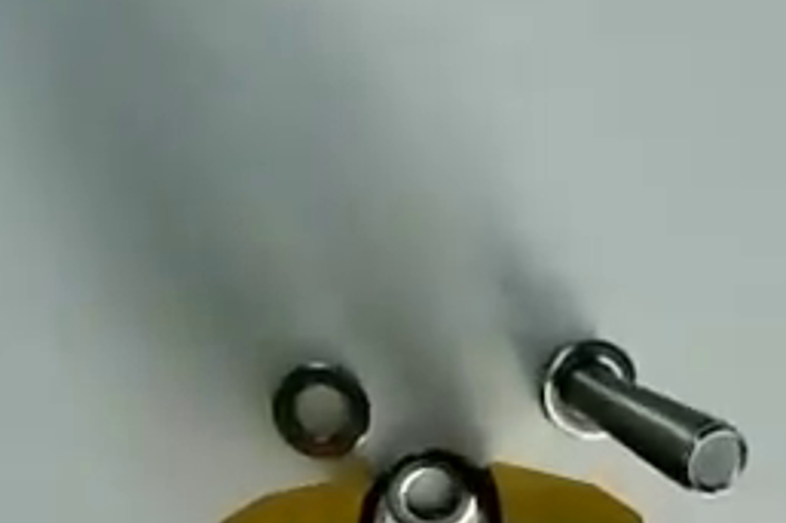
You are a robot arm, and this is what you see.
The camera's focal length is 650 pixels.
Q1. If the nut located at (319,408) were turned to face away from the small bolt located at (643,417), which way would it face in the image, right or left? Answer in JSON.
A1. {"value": "left"}

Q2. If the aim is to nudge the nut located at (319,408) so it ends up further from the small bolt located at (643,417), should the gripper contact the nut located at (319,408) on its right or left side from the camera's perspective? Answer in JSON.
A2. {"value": "right"}

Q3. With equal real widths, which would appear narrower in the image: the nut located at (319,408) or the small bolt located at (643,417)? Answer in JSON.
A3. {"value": "the nut"}

